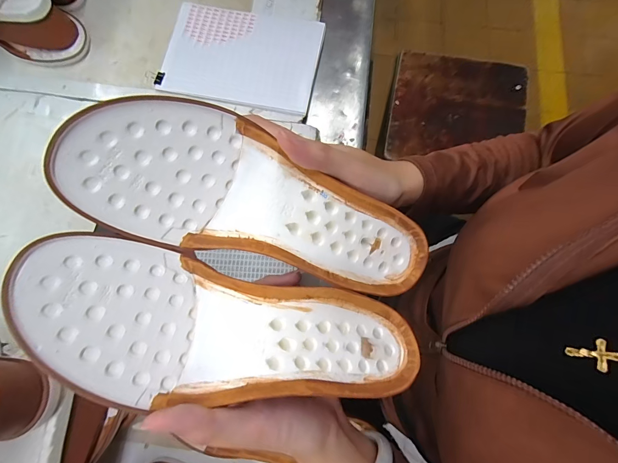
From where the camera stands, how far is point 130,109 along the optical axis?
0.18 m

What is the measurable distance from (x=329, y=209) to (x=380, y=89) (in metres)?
1.25

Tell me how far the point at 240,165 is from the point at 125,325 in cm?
11.8

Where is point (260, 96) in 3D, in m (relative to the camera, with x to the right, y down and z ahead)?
(-0.066, -0.184, 0.456)

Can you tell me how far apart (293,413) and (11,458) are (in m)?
0.20

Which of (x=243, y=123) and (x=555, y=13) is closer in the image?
(x=243, y=123)

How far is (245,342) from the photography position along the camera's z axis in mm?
209

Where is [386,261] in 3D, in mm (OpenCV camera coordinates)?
(58, 23, 253)

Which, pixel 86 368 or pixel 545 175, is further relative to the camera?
pixel 545 175

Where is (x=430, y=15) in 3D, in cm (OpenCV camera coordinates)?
(53.1, -94.7, 146.5)

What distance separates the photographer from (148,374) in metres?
0.18

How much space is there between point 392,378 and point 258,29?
1.594 feet

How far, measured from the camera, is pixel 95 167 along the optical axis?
0.18 metres

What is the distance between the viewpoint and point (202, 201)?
218mm

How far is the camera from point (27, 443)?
0.23 metres

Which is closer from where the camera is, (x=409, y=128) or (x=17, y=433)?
(x=17, y=433)

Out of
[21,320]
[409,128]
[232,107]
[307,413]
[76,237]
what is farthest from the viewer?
[409,128]

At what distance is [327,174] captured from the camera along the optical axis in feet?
0.74

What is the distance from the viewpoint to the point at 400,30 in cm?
144.7

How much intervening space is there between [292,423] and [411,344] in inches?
3.97

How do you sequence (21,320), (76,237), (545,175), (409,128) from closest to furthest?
(21,320) < (76,237) < (545,175) < (409,128)

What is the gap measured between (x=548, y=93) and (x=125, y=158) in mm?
1615

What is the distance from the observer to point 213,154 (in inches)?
8.42
